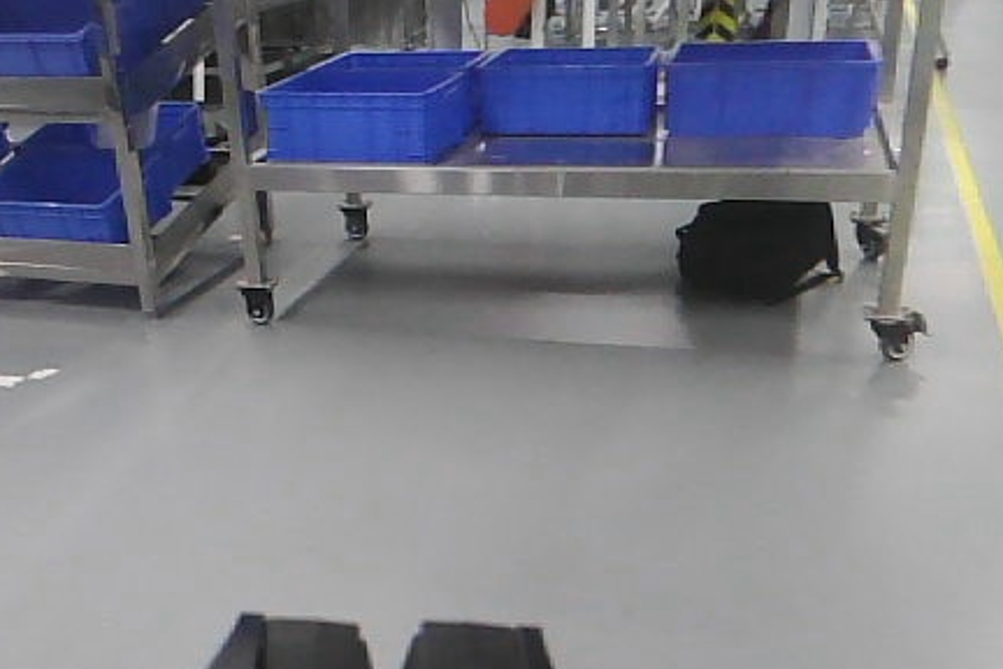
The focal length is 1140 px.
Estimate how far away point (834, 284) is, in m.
2.745
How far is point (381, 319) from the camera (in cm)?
270.5
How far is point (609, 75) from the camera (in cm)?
260.3
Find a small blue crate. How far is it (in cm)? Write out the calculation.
Pixel: (372, 105)
Opposite edges: (265, 106), (474, 106)
Size in pixels = 474 − 265 = 209 px
Actual size ≈ 50.0 cm
Depth = focal length × actual size / size in pixels = 1140 × 50.0 / 209 = 272.7 cm
